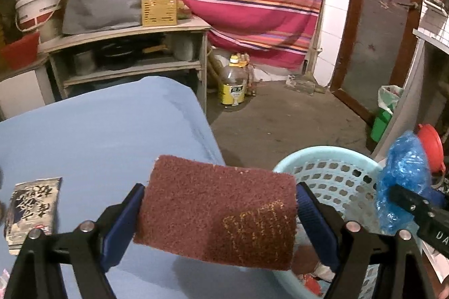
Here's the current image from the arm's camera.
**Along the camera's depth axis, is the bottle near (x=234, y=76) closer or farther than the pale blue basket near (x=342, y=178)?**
farther

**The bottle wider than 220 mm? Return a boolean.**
false

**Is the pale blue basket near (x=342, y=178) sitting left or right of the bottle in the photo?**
right

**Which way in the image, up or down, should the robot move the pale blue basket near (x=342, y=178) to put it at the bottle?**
up

